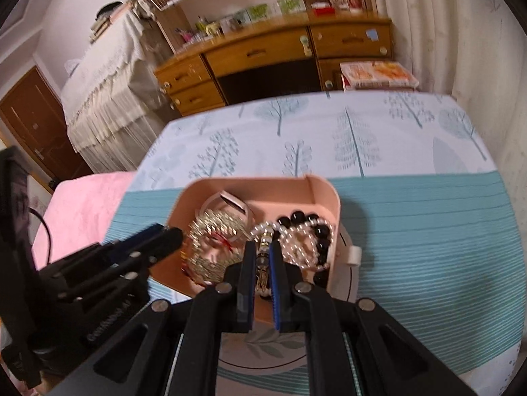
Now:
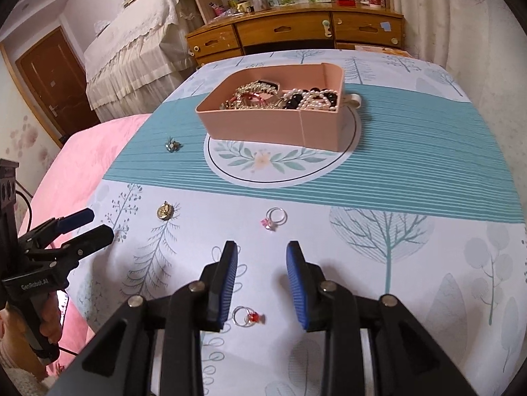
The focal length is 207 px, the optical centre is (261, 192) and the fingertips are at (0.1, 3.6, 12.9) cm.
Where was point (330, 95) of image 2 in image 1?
[319, 230]
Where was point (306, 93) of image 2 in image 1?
[284, 228]
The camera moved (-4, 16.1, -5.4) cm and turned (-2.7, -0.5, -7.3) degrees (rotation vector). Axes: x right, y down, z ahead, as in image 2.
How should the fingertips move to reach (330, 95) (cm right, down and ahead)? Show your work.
Match in image 1: (319, 230)
Lens distortion: too large to triangulate
Estimated depth ≈ 24.0 cm
Right of the camera ≈ 9.1 cm
Down from the camera ≈ -12.8 cm
Offset = (right, down, depth) − fingertips = (9.1, -12.8, 24.0) − (0.1, 3.6, 12.9) = (9.0, -16.4, 11.1) cm
Between the fingers? no
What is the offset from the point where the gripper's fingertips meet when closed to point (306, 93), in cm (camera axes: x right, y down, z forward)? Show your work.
Match in image 1: (284, 228)
Lens distortion: too large to triangulate
Estimated depth ≈ 25.1 cm
Right of the camera ≈ 6.0 cm
Down from the camera ≈ -13.4 cm
Offset = (right, down, depth) − fingertips = (6.0, -13.4, 25.1) − (0.1, 3.6, 12.9) = (5.9, -17.0, 12.2) cm
Between the fingers? no
